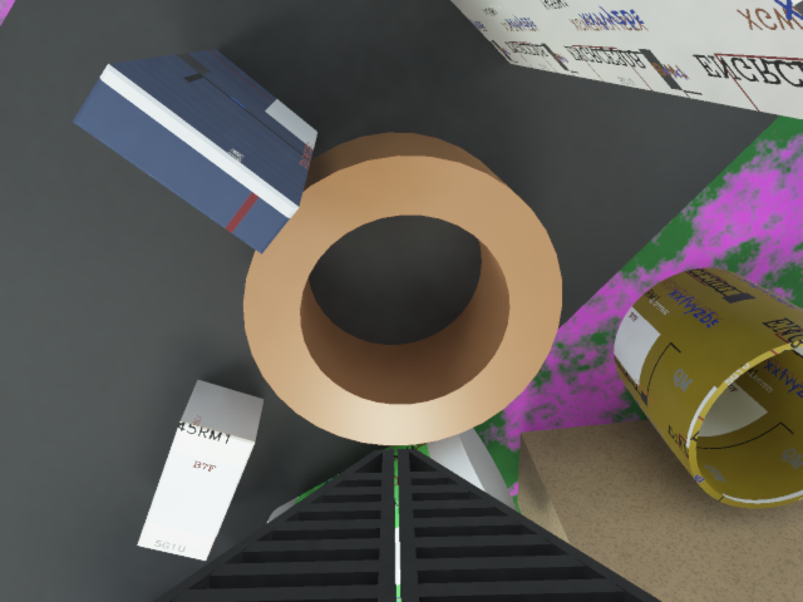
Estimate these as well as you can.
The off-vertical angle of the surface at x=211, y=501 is 90°.
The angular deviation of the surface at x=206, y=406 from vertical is 0°.
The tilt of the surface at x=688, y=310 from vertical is 2°.
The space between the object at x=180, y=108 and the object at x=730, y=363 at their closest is 16.2 centimetres.
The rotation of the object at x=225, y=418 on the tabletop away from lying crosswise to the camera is 66°.
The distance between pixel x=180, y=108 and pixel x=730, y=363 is 19.8 centimetres.
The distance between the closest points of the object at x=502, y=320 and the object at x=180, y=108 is 0.4 centimetres.
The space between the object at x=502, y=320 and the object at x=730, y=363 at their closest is 5.4 centimetres.
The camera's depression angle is 65°.
